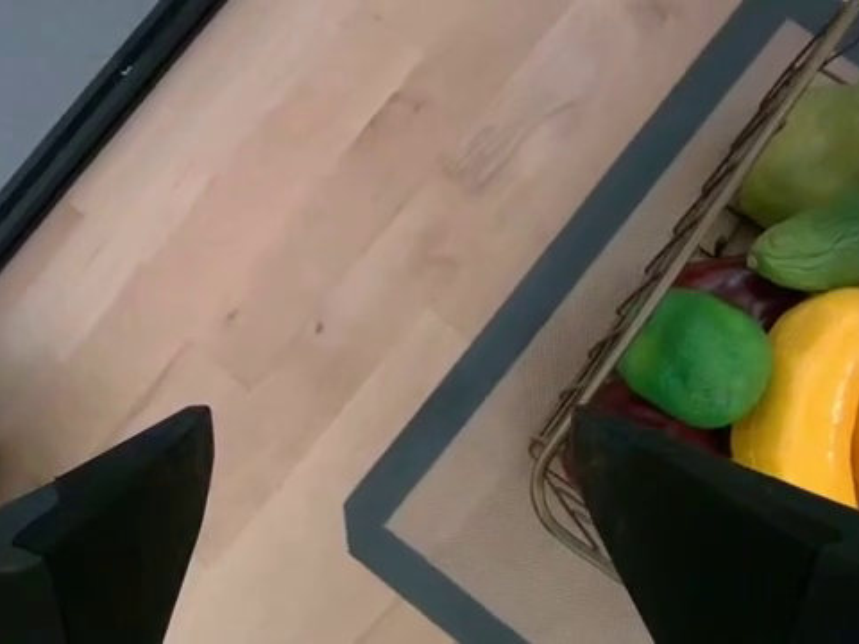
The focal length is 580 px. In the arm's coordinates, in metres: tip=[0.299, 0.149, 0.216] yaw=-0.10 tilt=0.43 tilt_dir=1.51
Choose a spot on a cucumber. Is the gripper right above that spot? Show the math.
Cucumber: at (840, 244)
Spot straight below the gripper: (374, 391)
Error right in the image ≈ 0.177 m
Error up in the image ≈ 0.058 m
Image right, in the arm's axes = (cos(yaw), sin(yaw)) = (cos(-0.10), sin(-0.10)) = (0.995, -0.100)
Image up, in the arm's axes = (-sin(yaw), cos(yaw)) = (0.100, 0.995)
Move = error right · image right + error up · image up = 0.177 · (0.995, -0.100) + 0.058 · (0.100, 0.995) = (0.182, 0.040) m
Target = tip + move = (0.299, 0.149) + (0.182, 0.040) = (0.481, 0.189) m
Length of the move = √(0.182² + 0.040²) = 0.186 m
Lined up (within 0.02 m)? 0.186 ≥ 0.02, so no
